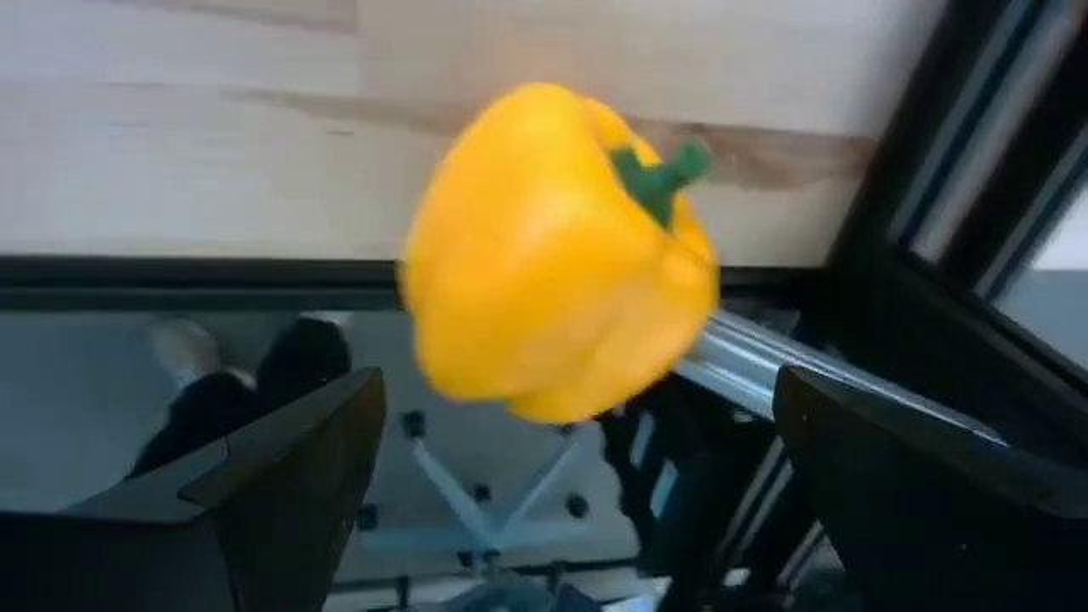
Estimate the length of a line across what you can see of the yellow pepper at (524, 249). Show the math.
Actual size ≈ 9.1 cm
Edge pixels: (419, 207), (706, 322)
Apparent size = √((706 - 419)² + (322 - 207)²) = 309 px
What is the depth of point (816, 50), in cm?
18.4
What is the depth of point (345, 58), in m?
0.165
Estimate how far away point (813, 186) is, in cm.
21.7
